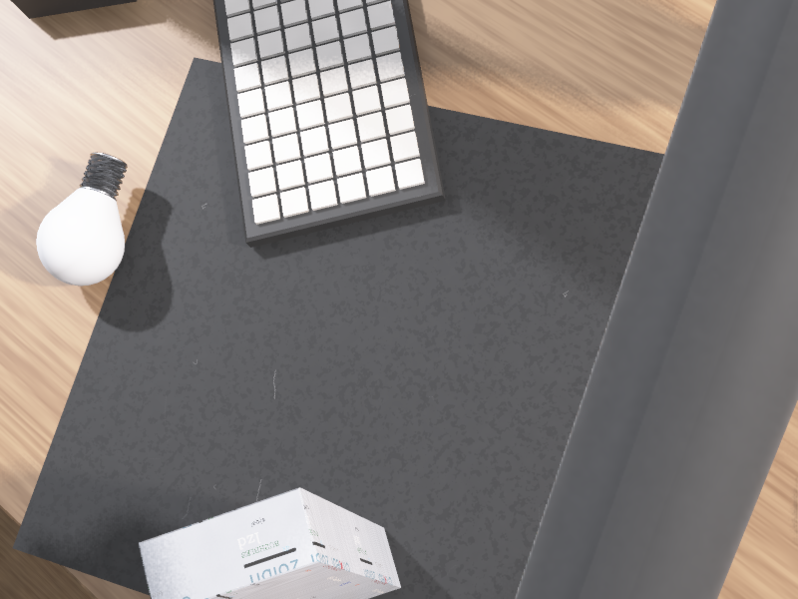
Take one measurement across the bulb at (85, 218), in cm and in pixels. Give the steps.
Physical size ~ 4.6 cm
Edge pixels: (45, 217), (120, 219)
Apparent size = sqrt((120 - 45)**2 + (219 - 217)**2) = 75 px
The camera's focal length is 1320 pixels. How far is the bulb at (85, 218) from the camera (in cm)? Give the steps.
Distance = focal length * physical size / apparent size = 1320 * 4.6 / 75 = 81.0 cm
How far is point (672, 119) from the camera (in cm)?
81.2
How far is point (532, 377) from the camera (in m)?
0.786
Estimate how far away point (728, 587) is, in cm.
72.9
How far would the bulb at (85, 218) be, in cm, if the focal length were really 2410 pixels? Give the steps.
Distance = focal length * physical size / apparent size = 2410 * 4.6 / 75 = 147.8 cm
